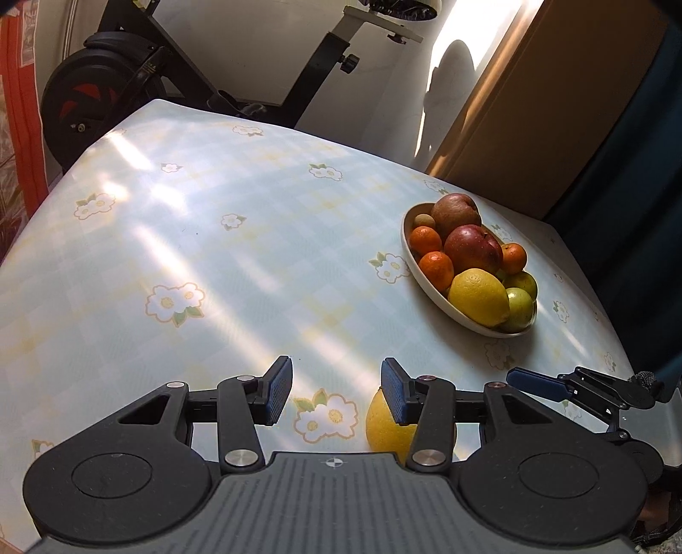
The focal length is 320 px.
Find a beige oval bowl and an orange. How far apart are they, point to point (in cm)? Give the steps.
Beige oval bowl: at (422, 208), depth ≈ 33.9 cm
Orange: at (437, 266), depth ≈ 26.8 cm
Offset across the image ≈ 7.0 cm
Depth offset = 33.9 - 26.8 = 7.1 cm
Distance = √(offset across the image² + depth offset²) = √(7.0² + 7.1²) = 10.0 cm
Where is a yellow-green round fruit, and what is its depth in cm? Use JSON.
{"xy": [477, 293], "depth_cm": 24.7}
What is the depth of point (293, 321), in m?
0.22
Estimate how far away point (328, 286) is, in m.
0.25
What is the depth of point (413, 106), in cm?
66.3
